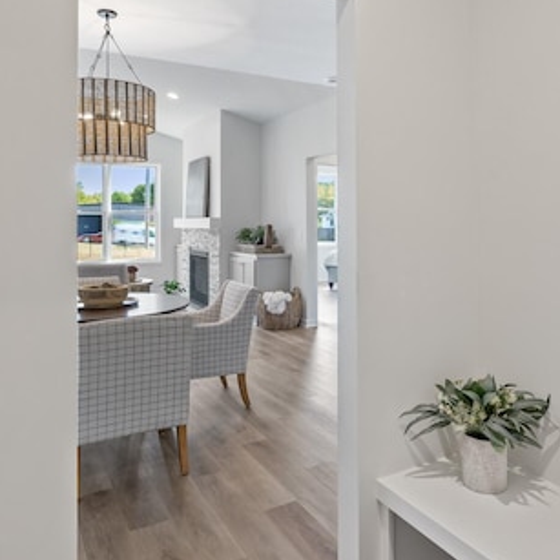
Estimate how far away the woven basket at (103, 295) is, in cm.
345.7
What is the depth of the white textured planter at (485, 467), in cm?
163.6
